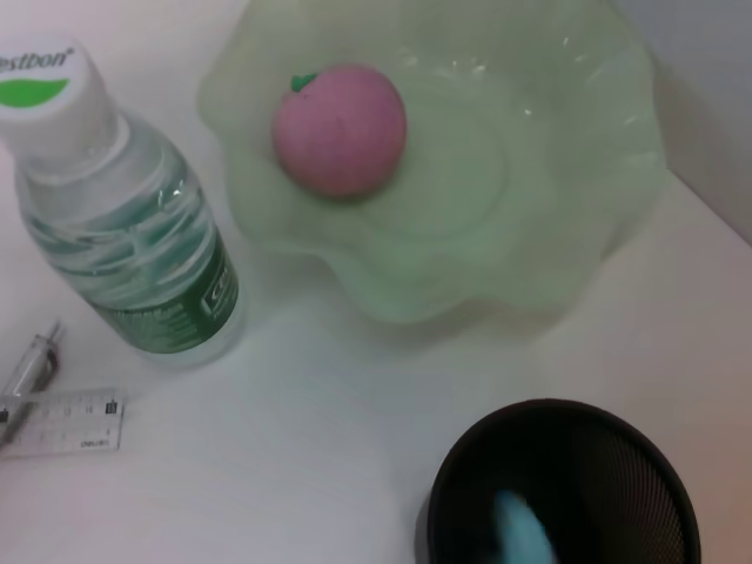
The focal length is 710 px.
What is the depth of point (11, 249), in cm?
36.1
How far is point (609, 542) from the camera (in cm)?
24.8
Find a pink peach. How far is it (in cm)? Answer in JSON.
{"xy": [341, 127], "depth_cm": 32.7}
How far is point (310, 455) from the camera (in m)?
0.32
